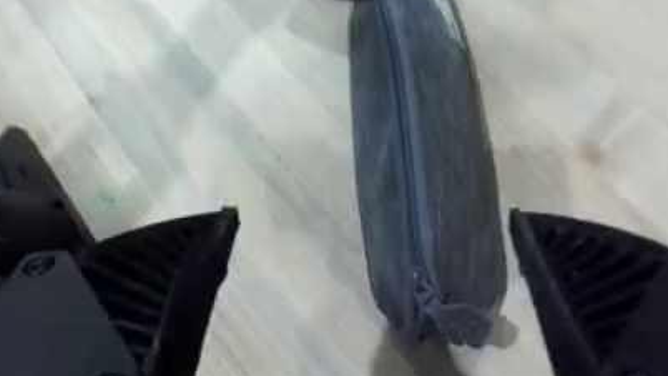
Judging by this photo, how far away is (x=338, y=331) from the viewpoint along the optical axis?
0.39 meters

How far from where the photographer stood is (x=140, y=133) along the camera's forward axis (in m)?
0.48

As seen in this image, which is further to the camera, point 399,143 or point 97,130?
point 97,130

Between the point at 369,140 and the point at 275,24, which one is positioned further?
the point at 275,24

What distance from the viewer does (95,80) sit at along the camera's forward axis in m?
0.51

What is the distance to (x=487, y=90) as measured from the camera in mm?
384

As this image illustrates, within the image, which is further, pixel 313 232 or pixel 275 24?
pixel 275 24

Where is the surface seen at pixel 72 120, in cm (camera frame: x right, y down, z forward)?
(-21.5, -5.6, 51.2)

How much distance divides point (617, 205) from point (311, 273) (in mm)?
195

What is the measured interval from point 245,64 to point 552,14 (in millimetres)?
222

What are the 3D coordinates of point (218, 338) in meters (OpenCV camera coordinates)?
(-0.078, 0.102, 0.423)

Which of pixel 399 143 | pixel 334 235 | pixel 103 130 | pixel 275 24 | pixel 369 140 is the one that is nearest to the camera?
pixel 399 143

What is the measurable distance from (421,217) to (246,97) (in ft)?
0.69

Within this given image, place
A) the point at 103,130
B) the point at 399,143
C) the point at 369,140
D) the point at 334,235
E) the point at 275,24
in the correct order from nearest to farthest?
the point at 399,143, the point at 369,140, the point at 334,235, the point at 275,24, the point at 103,130

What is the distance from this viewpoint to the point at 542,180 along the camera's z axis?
361mm

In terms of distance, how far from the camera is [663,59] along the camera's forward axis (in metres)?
0.35

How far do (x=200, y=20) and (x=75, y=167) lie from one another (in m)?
0.15

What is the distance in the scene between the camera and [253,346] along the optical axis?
0.41 metres

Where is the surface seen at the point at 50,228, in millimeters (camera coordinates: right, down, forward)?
(-205, 29, 455)

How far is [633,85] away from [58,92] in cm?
44.5

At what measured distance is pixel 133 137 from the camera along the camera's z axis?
485 mm

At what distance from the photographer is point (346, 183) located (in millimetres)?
410

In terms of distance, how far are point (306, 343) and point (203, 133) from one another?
6.85 inches
